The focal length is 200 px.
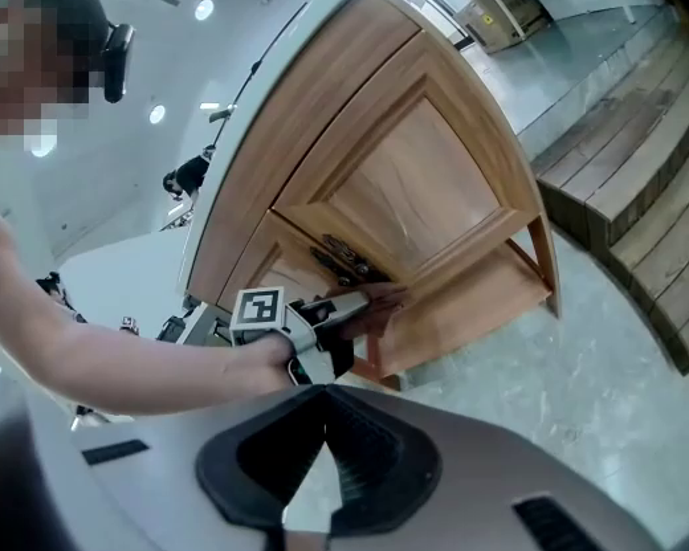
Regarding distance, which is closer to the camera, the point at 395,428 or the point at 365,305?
the point at 395,428

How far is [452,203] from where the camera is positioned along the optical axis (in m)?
0.226

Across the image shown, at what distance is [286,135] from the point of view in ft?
0.576

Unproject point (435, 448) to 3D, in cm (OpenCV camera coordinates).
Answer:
(3.0, 5.4, 4.8)

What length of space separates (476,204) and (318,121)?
205 mm

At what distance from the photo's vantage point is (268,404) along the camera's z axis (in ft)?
0.240

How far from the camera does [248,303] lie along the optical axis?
9.21 inches

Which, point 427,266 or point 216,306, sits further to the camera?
point 216,306

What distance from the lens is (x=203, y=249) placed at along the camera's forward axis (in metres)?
0.258

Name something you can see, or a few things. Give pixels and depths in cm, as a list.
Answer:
- wooden sink cabinet (411, 195): 22.3 cm

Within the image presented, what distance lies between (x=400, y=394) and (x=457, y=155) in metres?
0.688

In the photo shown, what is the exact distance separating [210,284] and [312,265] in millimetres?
191

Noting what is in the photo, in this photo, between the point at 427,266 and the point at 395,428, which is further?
the point at 427,266

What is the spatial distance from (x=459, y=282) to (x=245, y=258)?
1.819 ft

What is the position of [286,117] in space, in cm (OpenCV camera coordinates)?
(-5.3, -15.6, 16.4)

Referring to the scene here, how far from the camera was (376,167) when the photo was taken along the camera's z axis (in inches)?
8.01

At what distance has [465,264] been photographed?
0.899 feet

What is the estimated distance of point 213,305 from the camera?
34.0 cm
